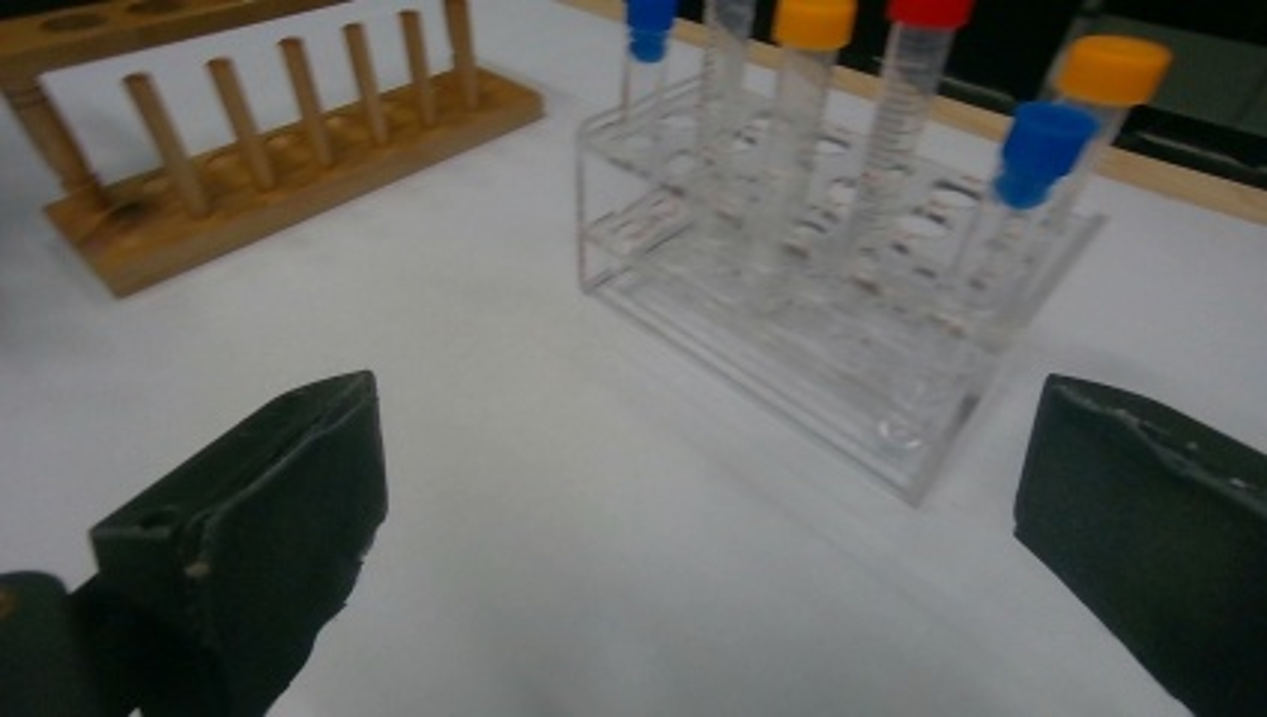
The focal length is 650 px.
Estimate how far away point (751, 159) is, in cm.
21.9
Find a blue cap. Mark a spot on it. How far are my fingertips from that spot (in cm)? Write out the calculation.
Where the fingertips would meet: pixel (683, 395), depth ≈ 11.2 cm
Blue cap: pixel (1053, 126), depth ≈ 13.6 cm
Ahead = object depth - fingertip depth = 13.6 - 11.2 = 2.4 cm
Right of the fingertips ≈ 8.0 cm
Down from the fingertips ≈ -5.5 cm
Distance = sqrt(ahead^2 + right^2 + down^2) = sqrt(2.4^2 + 8.0^2 + (-5.5)^2) = 10.0 cm
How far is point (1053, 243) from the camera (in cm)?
18.7
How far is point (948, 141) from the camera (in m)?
0.388
